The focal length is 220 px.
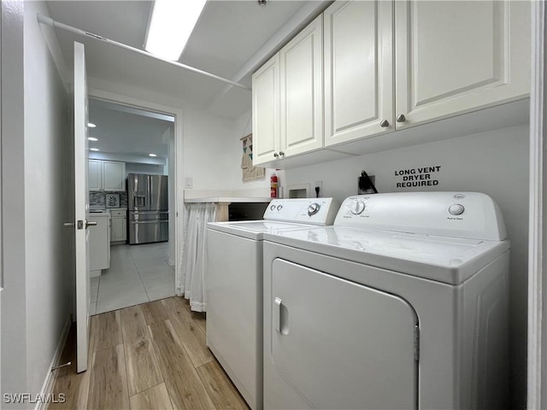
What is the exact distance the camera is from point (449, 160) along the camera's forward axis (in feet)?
3.49

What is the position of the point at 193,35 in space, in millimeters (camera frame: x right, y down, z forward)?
(-584, -1240, 1596)

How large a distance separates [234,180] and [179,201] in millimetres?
735

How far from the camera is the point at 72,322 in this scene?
192 cm

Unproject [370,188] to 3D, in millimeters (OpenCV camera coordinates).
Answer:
(600, -103, 1352)

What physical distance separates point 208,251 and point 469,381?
1.31 m

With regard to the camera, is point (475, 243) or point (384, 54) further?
point (384, 54)

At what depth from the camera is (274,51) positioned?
163 centimetres

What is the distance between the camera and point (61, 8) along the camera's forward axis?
138cm

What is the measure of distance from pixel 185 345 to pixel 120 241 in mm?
5227

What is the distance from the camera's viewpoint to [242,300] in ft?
3.66

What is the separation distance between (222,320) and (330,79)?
154 cm

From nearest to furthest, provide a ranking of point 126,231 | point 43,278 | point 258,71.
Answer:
point 43,278, point 258,71, point 126,231

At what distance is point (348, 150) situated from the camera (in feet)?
4.38

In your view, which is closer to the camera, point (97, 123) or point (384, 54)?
point (384, 54)

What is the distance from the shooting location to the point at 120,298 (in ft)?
7.86

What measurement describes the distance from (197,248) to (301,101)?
1.62 meters

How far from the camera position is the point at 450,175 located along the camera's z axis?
1058 millimetres

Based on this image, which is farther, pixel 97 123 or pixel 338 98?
pixel 97 123

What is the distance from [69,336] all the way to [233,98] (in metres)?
2.60

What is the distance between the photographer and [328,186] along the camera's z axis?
165 centimetres

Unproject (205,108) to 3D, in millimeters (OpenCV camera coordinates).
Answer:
(-852, -1216, 2738)

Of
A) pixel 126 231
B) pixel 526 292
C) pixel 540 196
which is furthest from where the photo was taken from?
pixel 126 231
